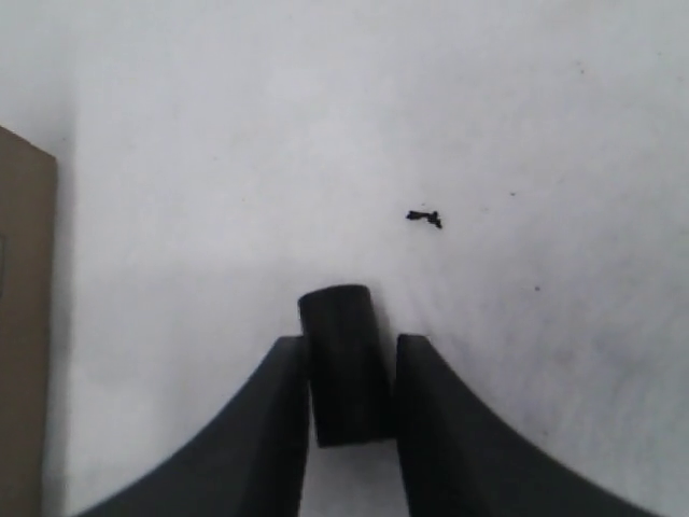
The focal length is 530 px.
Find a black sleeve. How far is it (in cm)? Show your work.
Location: (340, 319)
Edge pixels: (336, 285), (357, 442)
Span in the image = √((357 − 336)² + (442 − 285)²) = 158 px
Real span ≈ 3.1 cm
Depth = focal length × real span ÷ span in the image = 530 × 3.1 ÷ 158 = 10.4 cm
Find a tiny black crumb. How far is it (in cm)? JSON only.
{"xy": [426, 217], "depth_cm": 13.2}
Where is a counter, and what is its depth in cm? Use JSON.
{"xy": [323, 129], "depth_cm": 14.9}
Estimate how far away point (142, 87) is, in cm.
17.3
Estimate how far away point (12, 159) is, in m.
0.159
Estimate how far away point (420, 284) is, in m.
0.129
